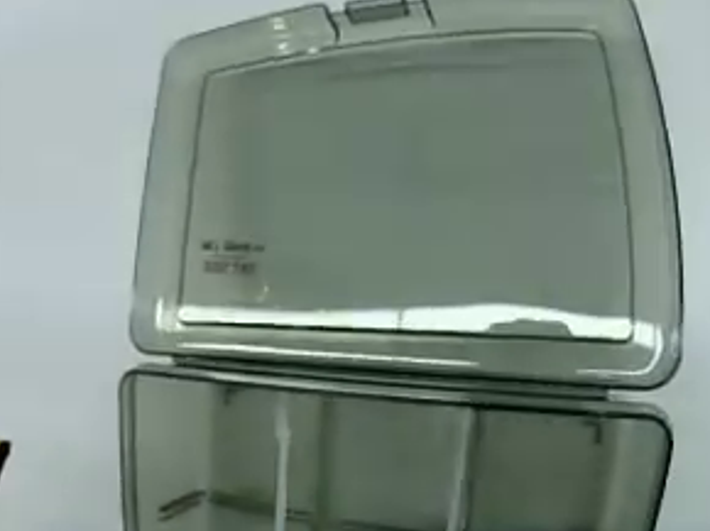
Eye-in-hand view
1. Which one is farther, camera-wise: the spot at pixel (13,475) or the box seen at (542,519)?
The spot at pixel (13,475) is deeper.
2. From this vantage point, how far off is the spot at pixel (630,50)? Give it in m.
It's about 0.127 m away.
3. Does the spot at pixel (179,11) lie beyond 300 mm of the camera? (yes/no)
no
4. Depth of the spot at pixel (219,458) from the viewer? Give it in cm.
It's about 18.8 cm away.
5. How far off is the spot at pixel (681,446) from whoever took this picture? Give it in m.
It's 0.138 m away.
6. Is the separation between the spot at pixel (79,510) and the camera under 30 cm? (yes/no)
yes
